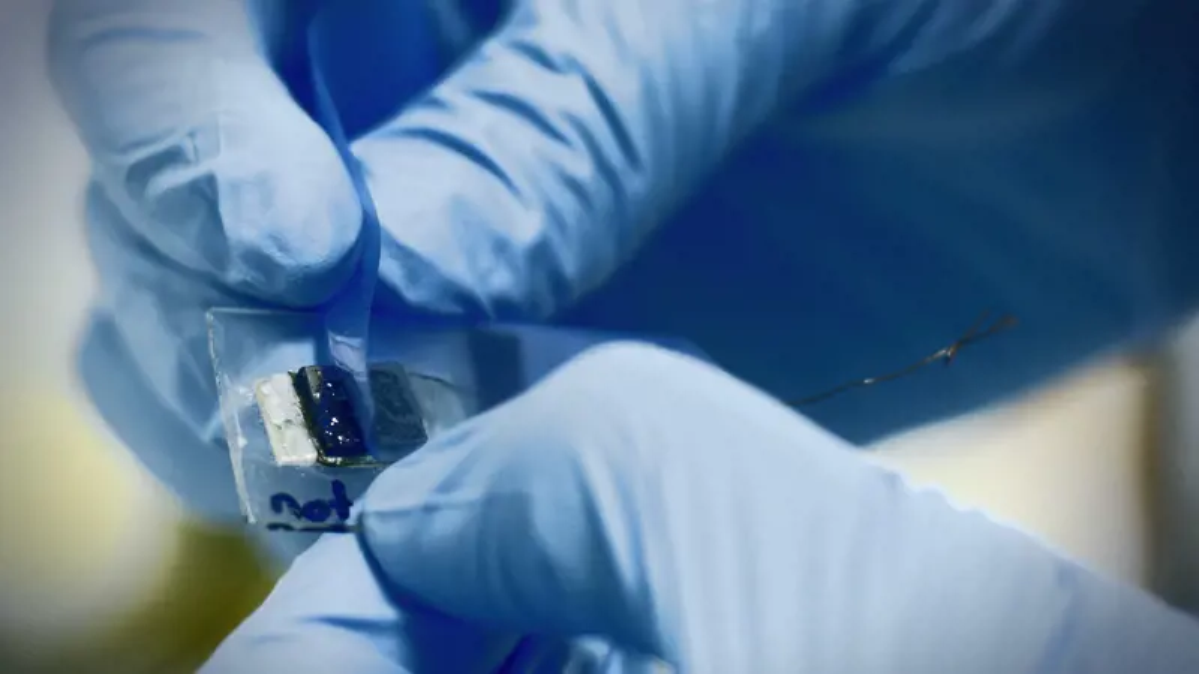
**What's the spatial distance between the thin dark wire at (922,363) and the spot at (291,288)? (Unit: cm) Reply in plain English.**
A string stretched from the thin dark wire at (922,363) to the spot at (291,288) would measure 7.7 cm.

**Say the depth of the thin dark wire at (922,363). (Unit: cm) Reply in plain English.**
From the viewpoint of this photo, the thin dark wire at (922,363) is 19.2 cm away.

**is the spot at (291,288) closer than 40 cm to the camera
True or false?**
true

